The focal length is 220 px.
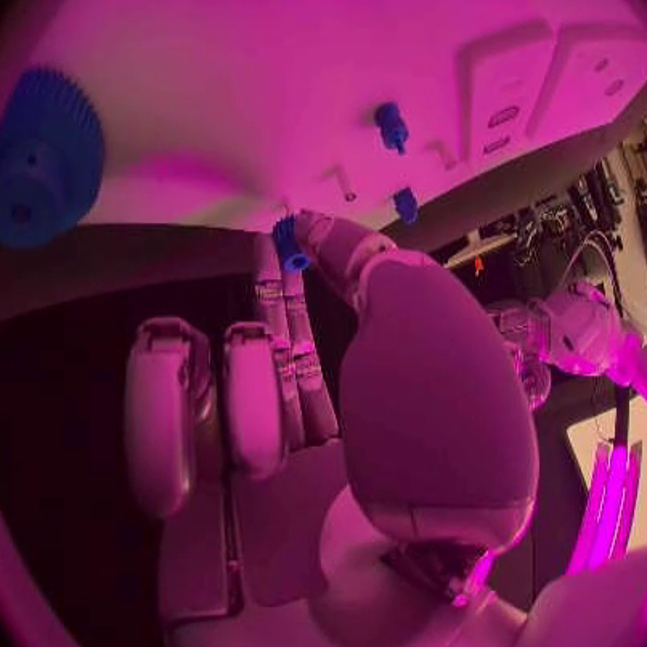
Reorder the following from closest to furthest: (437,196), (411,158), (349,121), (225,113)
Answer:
(225,113)
(349,121)
(411,158)
(437,196)

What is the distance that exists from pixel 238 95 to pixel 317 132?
0.143ft

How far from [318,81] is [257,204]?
0.077 meters

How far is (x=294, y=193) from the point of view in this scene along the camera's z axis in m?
0.134

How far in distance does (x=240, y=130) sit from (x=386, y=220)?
20.3 centimetres

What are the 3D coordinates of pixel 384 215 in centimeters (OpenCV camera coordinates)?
(6.8, -9.7, 22.5)

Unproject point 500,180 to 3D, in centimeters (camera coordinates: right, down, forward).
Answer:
(23.0, -15.2, 20.0)

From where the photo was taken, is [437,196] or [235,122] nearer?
[235,122]

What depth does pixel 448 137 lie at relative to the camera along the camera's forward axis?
11.4 centimetres

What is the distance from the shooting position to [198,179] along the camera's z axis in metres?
0.088

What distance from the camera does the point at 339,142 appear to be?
0.102 metres

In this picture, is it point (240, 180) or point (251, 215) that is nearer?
point (240, 180)

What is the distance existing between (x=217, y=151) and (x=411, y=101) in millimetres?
98

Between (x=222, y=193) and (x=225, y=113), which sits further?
(x=222, y=193)

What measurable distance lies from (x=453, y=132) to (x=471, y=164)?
6.5 centimetres

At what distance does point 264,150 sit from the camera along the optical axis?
0.296ft

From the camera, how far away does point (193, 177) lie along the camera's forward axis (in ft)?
0.282

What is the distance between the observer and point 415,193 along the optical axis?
0.624 ft

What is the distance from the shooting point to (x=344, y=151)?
0.362 ft

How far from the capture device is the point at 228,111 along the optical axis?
2.53 inches

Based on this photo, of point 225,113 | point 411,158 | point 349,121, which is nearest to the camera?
point 225,113

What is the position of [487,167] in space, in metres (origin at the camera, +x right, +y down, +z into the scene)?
(0.167, -0.130, 0.160)

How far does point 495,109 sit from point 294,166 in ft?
0.424
